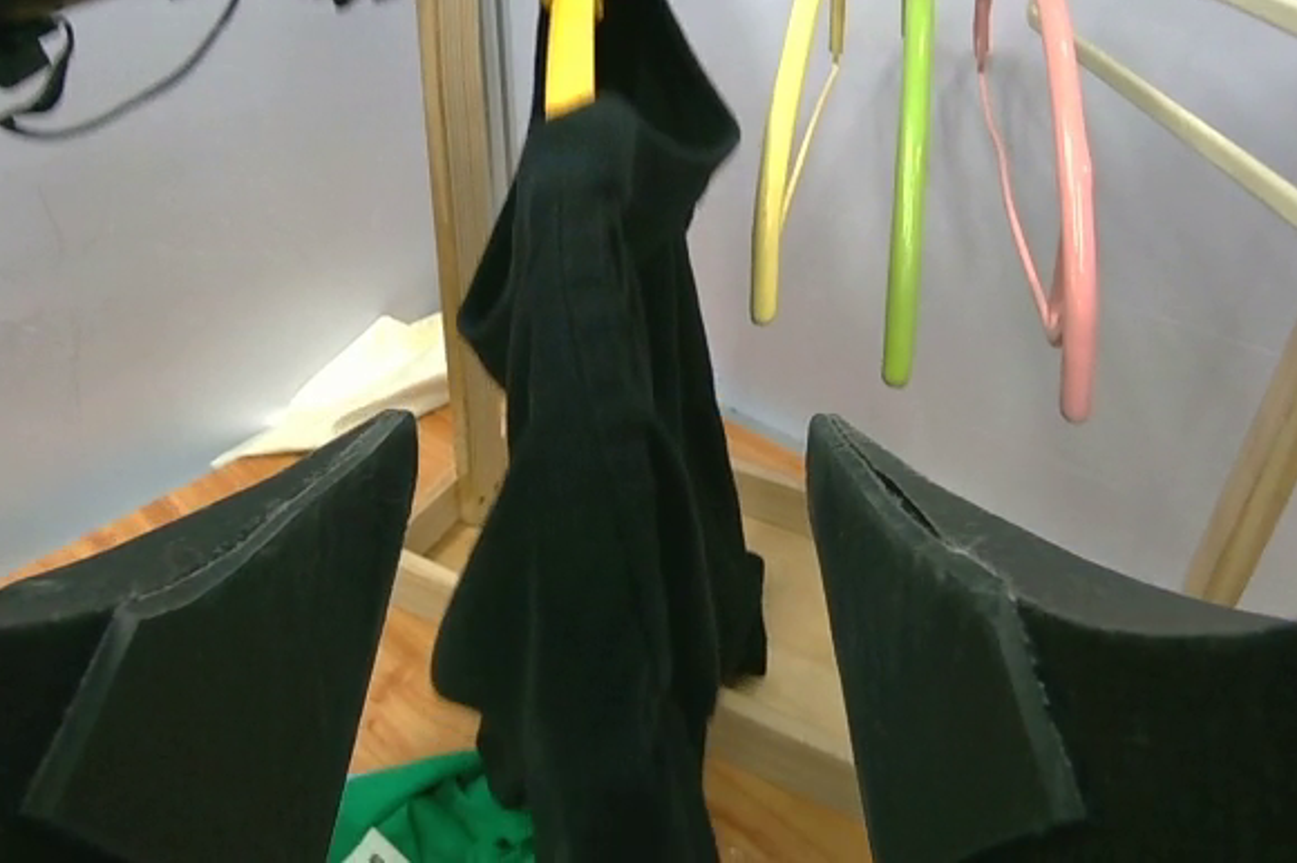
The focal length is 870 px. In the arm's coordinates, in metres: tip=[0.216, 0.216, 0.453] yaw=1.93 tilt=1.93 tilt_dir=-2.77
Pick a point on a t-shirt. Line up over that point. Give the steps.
T-shirt: at (598, 327)
Spot straight below the gripper: (608, 548)
Error right in the picture ≈ -0.003 m
Error up in the picture ≈ 0.024 m
Picture right, in the arm's axes = (cos(yaw), sin(yaw)) = (cos(1.93), sin(1.93)) = (-0.352, 0.936)
Picture up, in the arm's axes = (-sin(yaw), cos(yaw)) = (-0.936, -0.352)
Move = error right × picture right + error up × picture up = -0.003 × (-0.352, 0.936) + 0.024 × (-0.936, -0.352) = (-0.021, -0.011) m
Goal = tip + move = (0.216, 0.216) + (-0.021, -0.011) = (0.195, 0.205) m
Length of the move = √((-0.021)² + (-0.011)²) = 0.024 m
Lined up before the move (within 0.02 m)? 0.024 ≥ 0.02, so no
